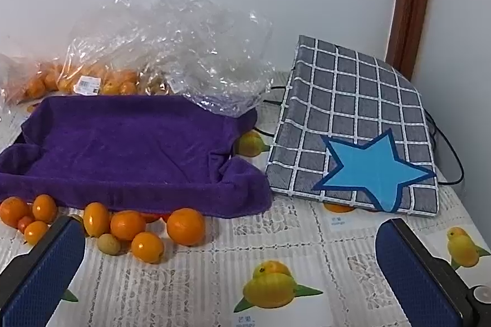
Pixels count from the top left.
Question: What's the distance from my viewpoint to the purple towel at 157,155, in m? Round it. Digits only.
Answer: 0.48

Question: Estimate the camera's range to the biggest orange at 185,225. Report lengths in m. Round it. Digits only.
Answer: 0.35

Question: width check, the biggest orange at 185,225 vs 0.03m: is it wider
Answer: yes

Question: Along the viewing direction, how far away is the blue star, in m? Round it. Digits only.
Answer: 0.44

